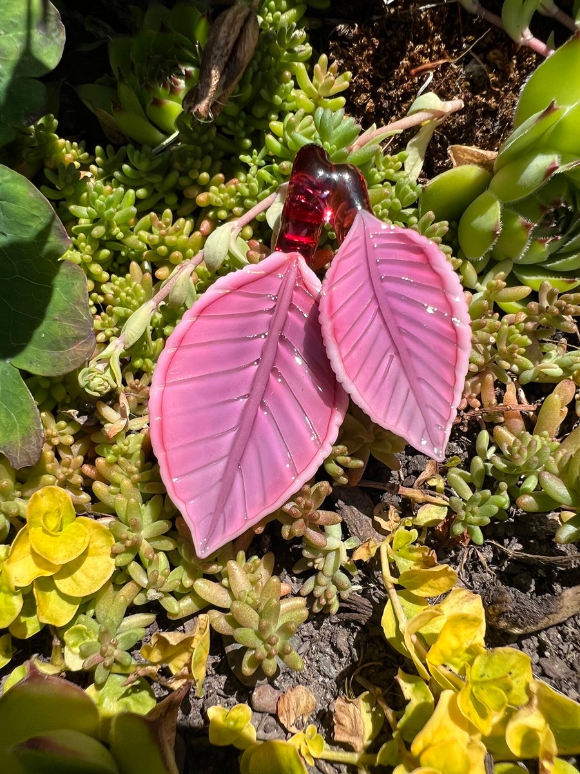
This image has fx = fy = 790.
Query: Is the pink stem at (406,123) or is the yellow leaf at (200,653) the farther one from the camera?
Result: The pink stem
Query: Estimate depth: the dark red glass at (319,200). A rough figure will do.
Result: Around 17 centimeters
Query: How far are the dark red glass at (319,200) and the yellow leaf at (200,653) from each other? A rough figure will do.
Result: Around 10 centimeters
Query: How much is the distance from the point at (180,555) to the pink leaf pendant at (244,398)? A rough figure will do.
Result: Around 4 centimeters
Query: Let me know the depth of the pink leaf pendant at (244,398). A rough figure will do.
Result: Around 17 centimeters
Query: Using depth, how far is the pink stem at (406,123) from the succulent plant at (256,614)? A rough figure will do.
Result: Around 12 centimeters
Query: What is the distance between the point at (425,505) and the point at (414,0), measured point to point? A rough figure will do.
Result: Around 13 centimeters
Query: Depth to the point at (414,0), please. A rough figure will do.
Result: Around 20 centimeters
